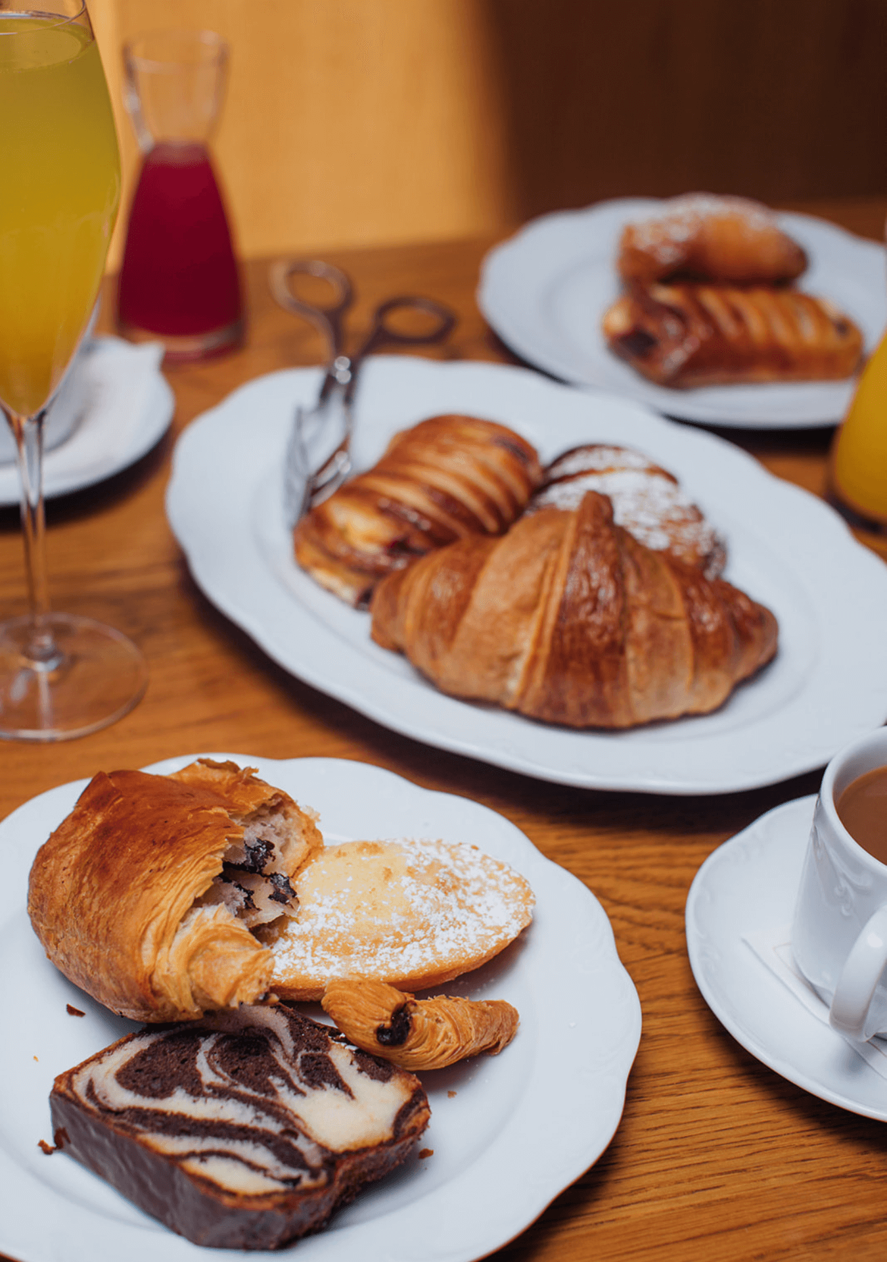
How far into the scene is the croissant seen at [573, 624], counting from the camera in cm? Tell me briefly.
64 cm.
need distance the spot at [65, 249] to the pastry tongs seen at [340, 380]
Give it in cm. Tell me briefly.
About 25 cm.
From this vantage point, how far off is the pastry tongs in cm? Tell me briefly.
Close to 81 cm.
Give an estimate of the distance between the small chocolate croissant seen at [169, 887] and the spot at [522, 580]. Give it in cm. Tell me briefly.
roughly 20 cm
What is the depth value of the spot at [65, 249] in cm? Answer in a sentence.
The camera is 56 cm from the spot at [65, 249].
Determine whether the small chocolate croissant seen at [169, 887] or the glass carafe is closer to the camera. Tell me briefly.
The small chocolate croissant, I think.
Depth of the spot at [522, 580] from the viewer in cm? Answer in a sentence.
It's roughly 65 cm from the lens.
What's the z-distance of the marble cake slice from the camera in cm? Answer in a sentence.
That's 49 cm.
